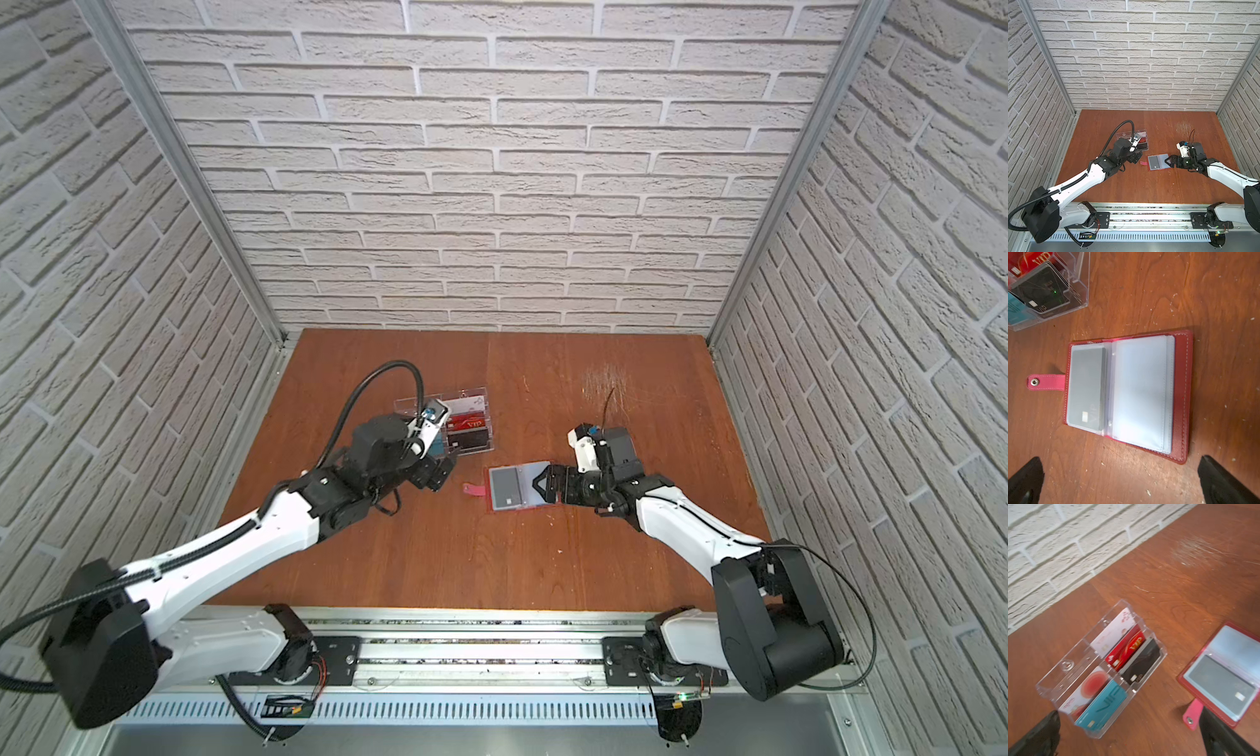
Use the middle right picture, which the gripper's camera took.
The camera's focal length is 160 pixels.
- the black card at pixel (1042,287) target offset from fingertips: Left 3.8 inches / up 3.4 inches / forward 6.6 inches.
- forward distance from the gripper tips along the gripper's axis to the dark grey credit card at pixel (1087,387): 4.0 inches.
